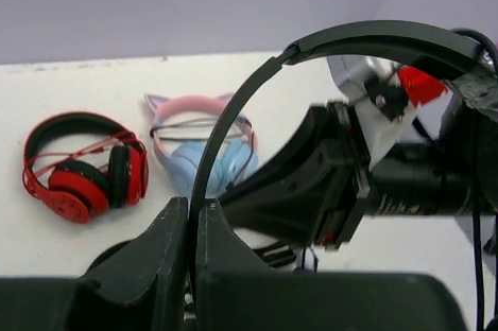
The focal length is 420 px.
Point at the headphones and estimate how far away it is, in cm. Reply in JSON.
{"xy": [81, 192], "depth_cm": 52.0}
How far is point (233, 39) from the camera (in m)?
0.851
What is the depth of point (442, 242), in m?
0.752
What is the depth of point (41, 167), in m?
0.601
